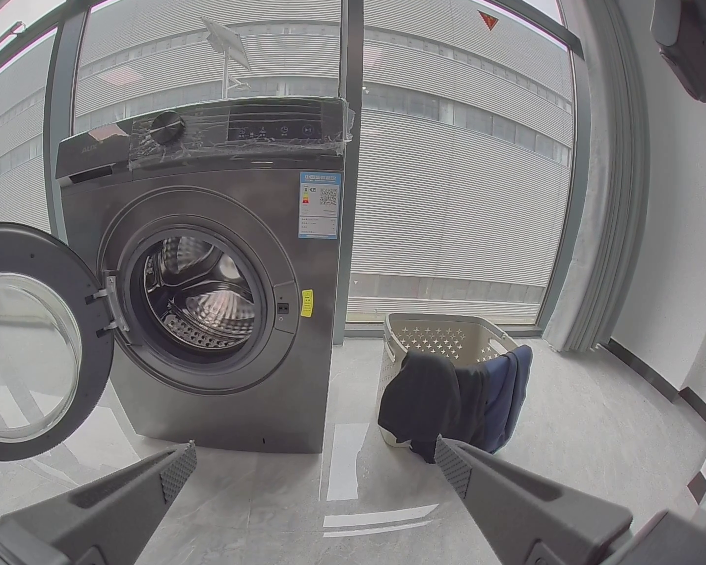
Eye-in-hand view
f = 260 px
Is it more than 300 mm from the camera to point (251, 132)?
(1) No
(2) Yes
2
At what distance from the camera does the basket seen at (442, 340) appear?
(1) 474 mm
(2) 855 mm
2
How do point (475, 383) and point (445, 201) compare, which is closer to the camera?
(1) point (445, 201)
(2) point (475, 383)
2
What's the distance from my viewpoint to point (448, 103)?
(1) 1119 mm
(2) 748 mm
1
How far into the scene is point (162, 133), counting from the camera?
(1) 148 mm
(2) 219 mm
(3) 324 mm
3
